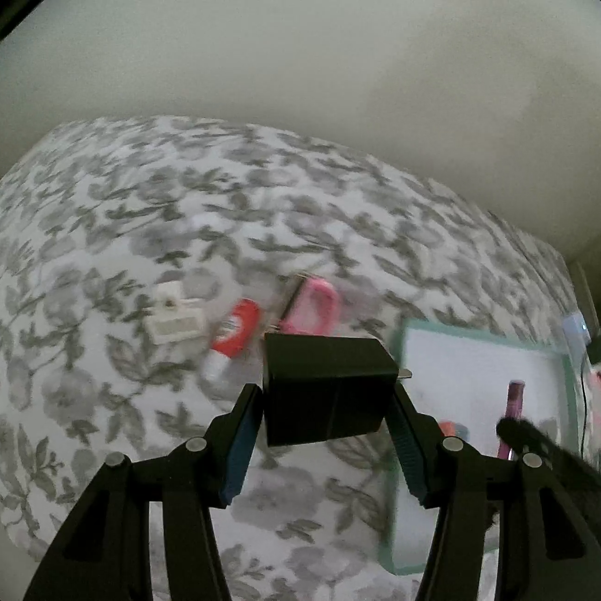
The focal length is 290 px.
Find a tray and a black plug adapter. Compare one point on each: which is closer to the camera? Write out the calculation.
Tray: pixel (470, 356), depth ≈ 28.6 cm
Black plug adapter: pixel (328, 389), depth ≈ 10.0 cm
Comparison: 10.0 < 28.6
Closer to the camera: black plug adapter
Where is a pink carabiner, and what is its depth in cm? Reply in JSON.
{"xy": [315, 308], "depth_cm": 27.4}
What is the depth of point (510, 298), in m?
0.347
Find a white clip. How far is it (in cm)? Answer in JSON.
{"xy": [175, 315], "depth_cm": 20.6}
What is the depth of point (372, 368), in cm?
10.5
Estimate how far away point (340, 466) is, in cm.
21.6
